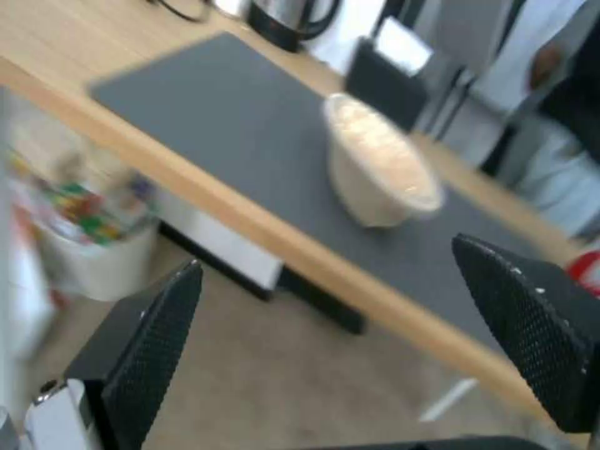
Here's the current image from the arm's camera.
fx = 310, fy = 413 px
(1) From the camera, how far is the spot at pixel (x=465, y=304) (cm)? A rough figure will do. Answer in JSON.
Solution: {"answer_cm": 40}
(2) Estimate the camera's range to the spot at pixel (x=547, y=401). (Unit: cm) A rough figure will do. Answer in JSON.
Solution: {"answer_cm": 8}
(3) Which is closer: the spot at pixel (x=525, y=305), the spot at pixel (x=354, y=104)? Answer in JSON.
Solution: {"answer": "spot at pixel (x=525, y=305)"}
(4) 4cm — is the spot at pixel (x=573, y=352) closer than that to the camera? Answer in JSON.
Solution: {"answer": false}
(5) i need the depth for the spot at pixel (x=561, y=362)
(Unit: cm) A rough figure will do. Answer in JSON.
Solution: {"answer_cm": 8}
